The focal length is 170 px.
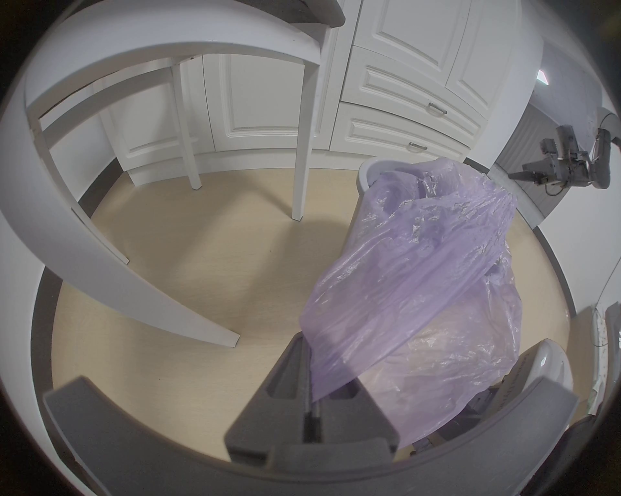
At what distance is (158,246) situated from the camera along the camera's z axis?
0.342 metres

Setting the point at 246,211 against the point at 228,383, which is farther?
the point at 246,211

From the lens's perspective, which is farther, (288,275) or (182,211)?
(182,211)

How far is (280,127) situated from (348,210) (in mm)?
350

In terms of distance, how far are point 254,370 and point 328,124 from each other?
0.686 meters

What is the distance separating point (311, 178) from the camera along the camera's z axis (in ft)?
1.926

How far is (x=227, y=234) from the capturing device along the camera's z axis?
39.3cm

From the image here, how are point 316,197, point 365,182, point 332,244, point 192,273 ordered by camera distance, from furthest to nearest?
1. point 316,197
2. point 332,244
3. point 192,273
4. point 365,182

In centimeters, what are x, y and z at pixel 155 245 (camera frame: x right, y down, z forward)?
(-40.6, -0.7, 34.2)

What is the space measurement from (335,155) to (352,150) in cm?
6.5

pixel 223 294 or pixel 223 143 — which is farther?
pixel 223 143

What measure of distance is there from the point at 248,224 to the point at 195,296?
21.5cm

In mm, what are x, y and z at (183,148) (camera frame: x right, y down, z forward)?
(-361, -286, 363)

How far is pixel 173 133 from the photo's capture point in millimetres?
371

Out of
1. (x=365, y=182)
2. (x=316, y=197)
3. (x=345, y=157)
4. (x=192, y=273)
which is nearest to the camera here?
(x=365, y=182)

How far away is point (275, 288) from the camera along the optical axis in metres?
0.332

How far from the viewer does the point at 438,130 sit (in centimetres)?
50.3

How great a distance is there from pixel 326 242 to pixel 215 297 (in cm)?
28.2

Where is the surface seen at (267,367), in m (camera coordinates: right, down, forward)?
(-0.073, 0.205, 0.246)

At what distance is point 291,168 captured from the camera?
60.8 cm

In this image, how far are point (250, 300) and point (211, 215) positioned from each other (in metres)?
0.274

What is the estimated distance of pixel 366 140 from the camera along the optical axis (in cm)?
54.7

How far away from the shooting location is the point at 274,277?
0.346 metres
